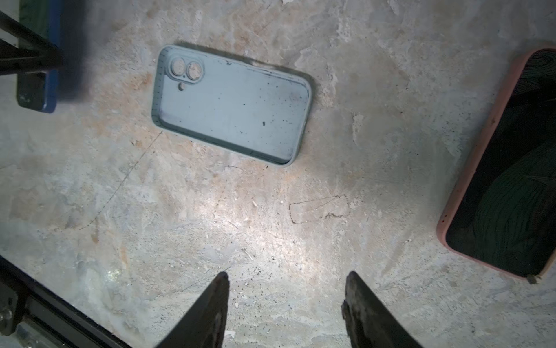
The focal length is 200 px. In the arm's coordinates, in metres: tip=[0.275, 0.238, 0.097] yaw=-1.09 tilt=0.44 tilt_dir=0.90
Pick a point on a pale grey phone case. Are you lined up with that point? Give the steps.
Pale grey phone case: pixel (240, 106)
Where the gripper would land: (302, 221)
Error right in the image: about -0.059 m
Error up in the image: about 0.102 m
Image right, in the arm's axes = (cos(yaw), sin(yaw)) = (cos(-1.09), sin(-1.09)) = (0.462, -0.887)
Image up, in the arm's axes = (-sin(yaw), cos(yaw)) = (0.887, 0.462)
Move = error right * image right + error up * image up = -0.059 * (0.462, -0.887) + 0.102 * (0.887, 0.462) = (0.063, 0.099) m
Target = tip + move = (0.275, 0.238) + (0.063, 0.099) = (0.338, 0.337) m
Distance to move = sqrt(0.063^2 + 0.099^2) = 0.117 m
Lined up (within 0.02 m)? 0.117 >= 0.02, so no
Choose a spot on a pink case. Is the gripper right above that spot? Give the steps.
Pink case: pixel (504, 93)
Where the gripper would land: (302, 221)
Error right in the image: about 0.148 m
Error up in the image: about 0.100 m
Image right, in the arm's axes = (cos(yaw), sin(yaw)) = (cos(-1.09), sin(-1.09)) = (0.462, -0.887)
Image up, in the arm's axes = (-sin(yaw), cos(yaw)) = (0.887, 0.462)
Move = error right * image right + error up * image up = 0.148 * (0.462, -0.887) + 0.100 * (0.887, 0.462) = (0.157, -0.085) m
Target = tip + move = (0.275, 0.238) + (0.157, -0.085) = (0.432, 0.153) m
Distance to move = sqrt(0.157^2 + (-0.085)^2) = 0.179 m
Lined up (within 0.02 m)? 0.179 >= 0.02, so no
